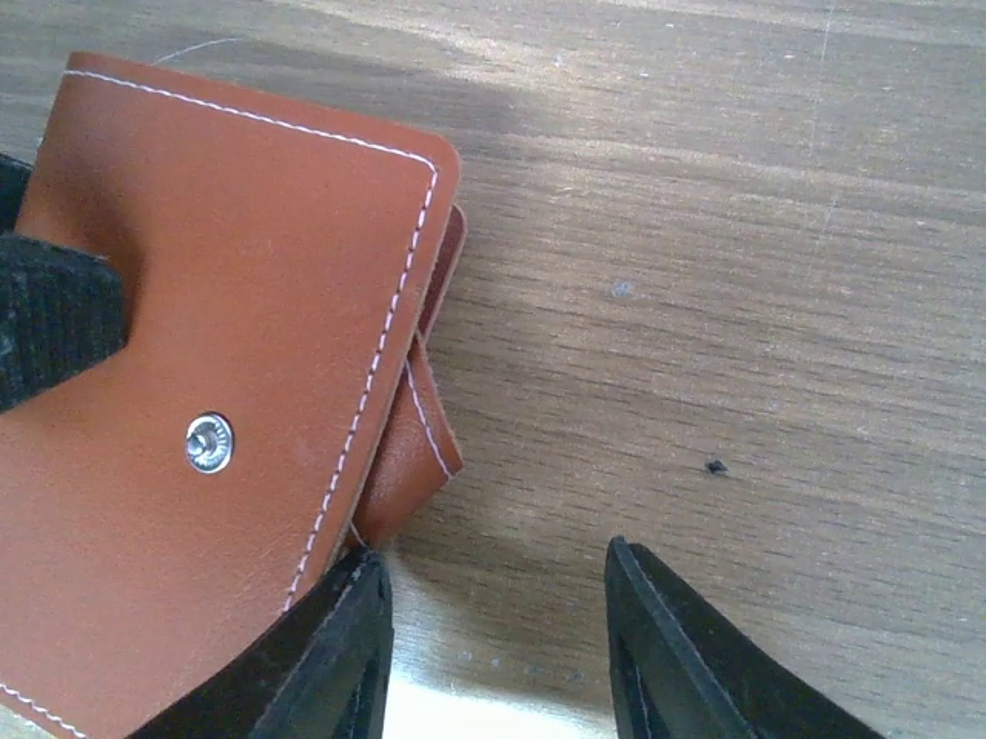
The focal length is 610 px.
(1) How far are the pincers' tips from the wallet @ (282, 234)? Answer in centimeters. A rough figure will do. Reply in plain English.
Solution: It's 6 centimetres.
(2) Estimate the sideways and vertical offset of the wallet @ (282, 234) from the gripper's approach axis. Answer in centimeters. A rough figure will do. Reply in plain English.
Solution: You'd move 3 centimetres to the left and 5 centimetres up.
